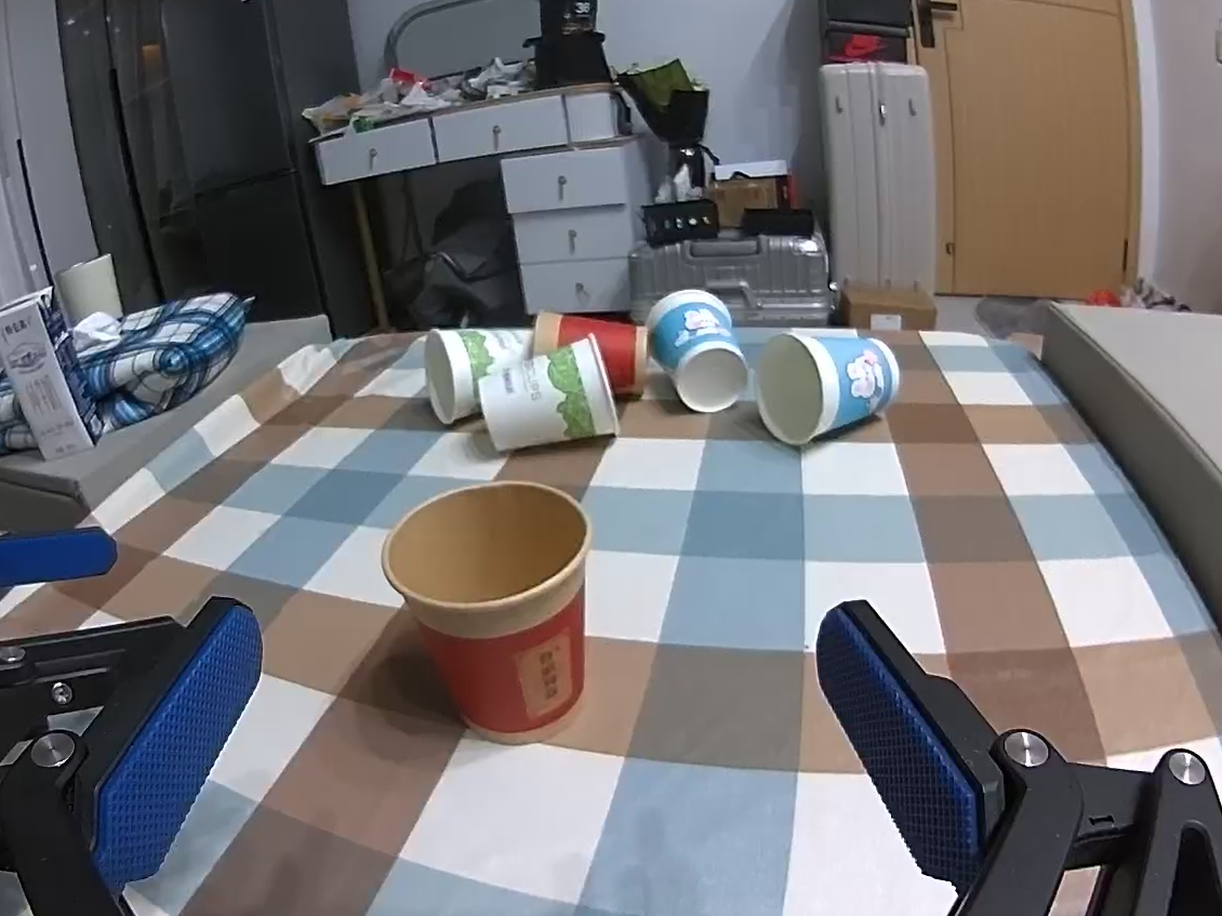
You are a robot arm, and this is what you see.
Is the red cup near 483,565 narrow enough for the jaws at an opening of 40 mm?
no
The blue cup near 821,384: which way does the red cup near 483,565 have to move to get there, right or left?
right
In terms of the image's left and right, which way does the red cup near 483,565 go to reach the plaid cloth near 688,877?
right
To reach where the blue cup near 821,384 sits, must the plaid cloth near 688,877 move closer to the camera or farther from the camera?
farther
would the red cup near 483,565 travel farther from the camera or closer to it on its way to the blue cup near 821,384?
farther
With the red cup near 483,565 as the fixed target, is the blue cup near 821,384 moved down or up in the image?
down
